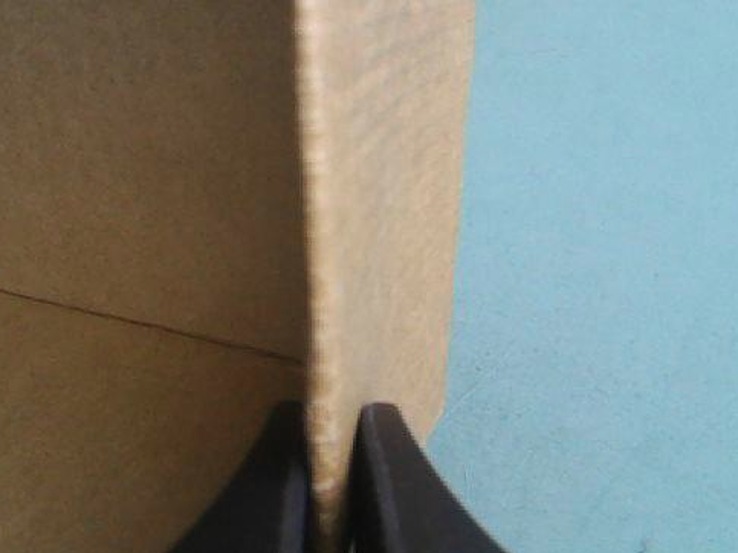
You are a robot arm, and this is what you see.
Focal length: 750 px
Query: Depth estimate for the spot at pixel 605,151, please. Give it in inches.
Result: 18.2 inches
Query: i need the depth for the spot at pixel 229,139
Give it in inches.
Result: 7.7 inches
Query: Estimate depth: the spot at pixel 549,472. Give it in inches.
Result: 15.9 inches
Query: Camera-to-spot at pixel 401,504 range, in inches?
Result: 3.5 inches
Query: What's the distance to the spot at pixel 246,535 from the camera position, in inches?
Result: 3.2 inches
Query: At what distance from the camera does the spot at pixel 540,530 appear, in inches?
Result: 15.6 inches
